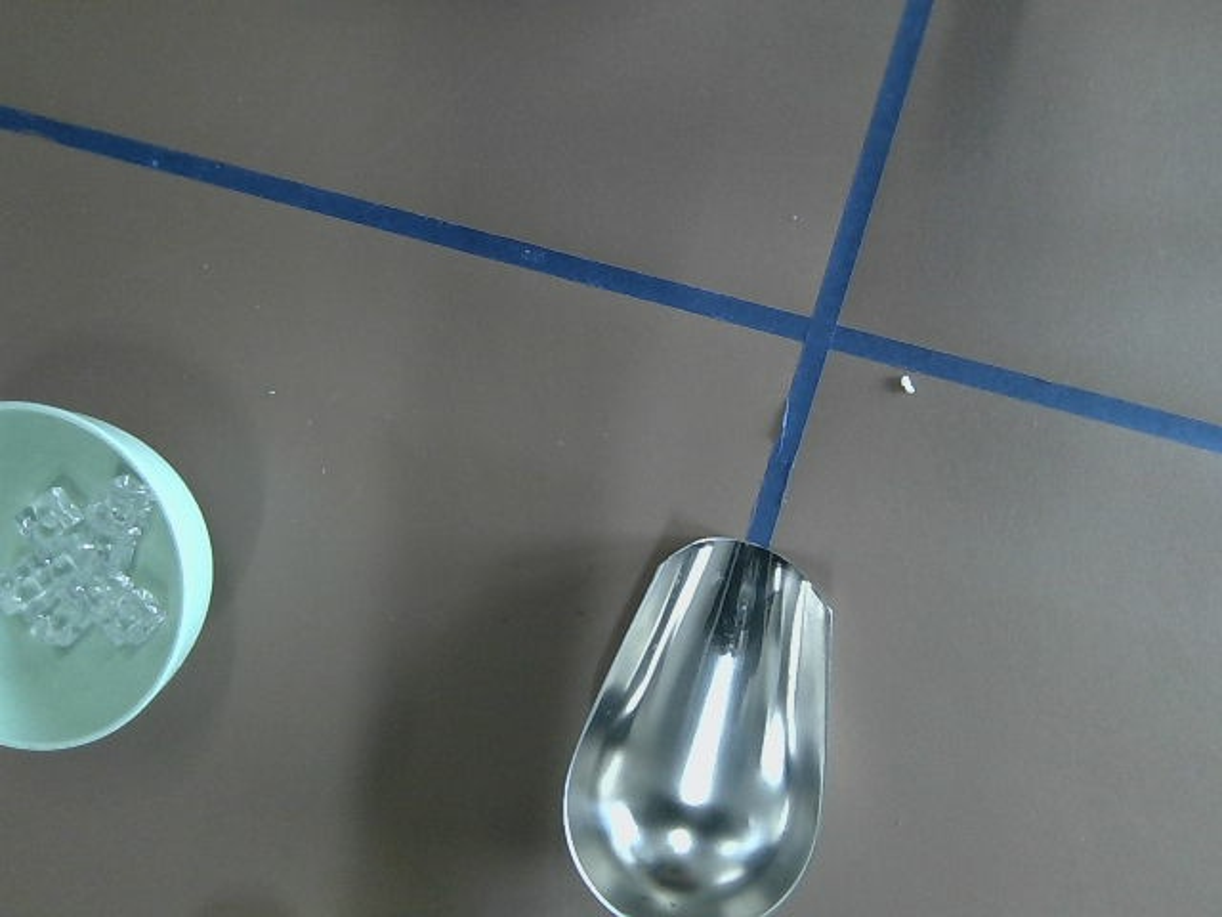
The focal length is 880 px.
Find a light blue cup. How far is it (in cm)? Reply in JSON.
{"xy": [65, 698], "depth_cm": 37.9}
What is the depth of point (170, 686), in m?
0.397
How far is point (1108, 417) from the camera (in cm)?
34.7
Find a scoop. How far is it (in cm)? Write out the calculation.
Position in the image: (694, 788)
Edges: (587, 722), (825, 736)
Span in the image = √((825 − 587)² + (736 − 722)²) = 238 px
Actual span ≈ 9.5 cm
Distance = focal length × actual span ÷ span in the image = 880 × 9.5 ÷ 238 = 35.1 cm
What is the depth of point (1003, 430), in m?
0.352
